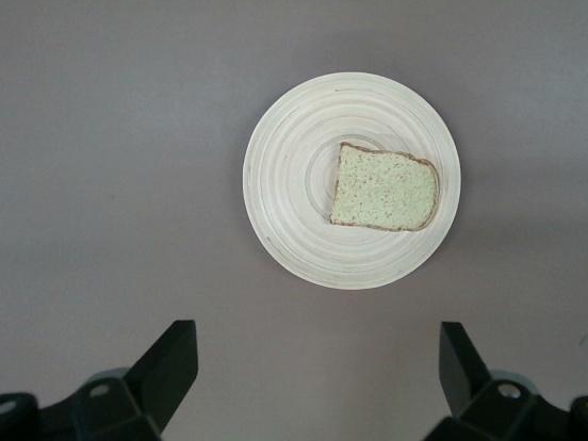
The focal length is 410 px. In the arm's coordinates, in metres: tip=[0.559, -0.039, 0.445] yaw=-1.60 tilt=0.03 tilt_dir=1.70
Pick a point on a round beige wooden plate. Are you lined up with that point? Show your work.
Round beige wooden plate: pixel (365, 110)
Going straight down, the gripper lands at: (346, 205)
Error right in the image: about 0.030 m
Error up in the image: about 0.133 m
Image right, in the arm's axes = (cos(yaw), sin(yaw)) = (cos(-1.60), sin(-1.60)) = (-0.029, -1.000)
Image up, in the arm's axes = (-sin(yaw), cos(yaw)) = (1.000, -0.029)
Move = error right * image right + error up * image up = 0.030 * (-0.029, -1.000) + 0.133 * (1.000, -0.029) = (0.132, -0.034) m
Goal = tip + move = (0.559, -0.039) + (0.132, -0.034) = (0.691, -0.073) m
Length of the move = sqrt(0.132^2 + (-0.034)^2) = 0.136 m
Lined up (within 0.02 m)? 0.136 >= 0.02, so no
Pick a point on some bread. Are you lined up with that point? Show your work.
Bread: pixel (387, 190)
Going straight down, the gripper lands at: (346, 205)
Error right in the image: about 0.057 m
Error up in the image: about 0.022 m
Image right, in the arm's axes = (cos(yaw), sin(yaw)) = (cos(-1.60), sin(-1.60)) = (-0.029, -1.000)
Image up, in the arm's axes = (-sin(yaw), cos(yaw)) = (1.000, -0.029)
Move = error right * image right + error up * image up = 0.057 * (-0.029, -1.000) + 0.022 * (1.000, -0.029) = (0.020, -0.058) m
Goal = tip + move = (0.559, -0.039) + (0.020, -0.058) = (0.579, -0.097) m
Length of the move = sqrt(0.020^2 + (-0.058)^2) = 0.061 m
Lined up (within 0.02 m)? 0.061 >= 0.02, so no
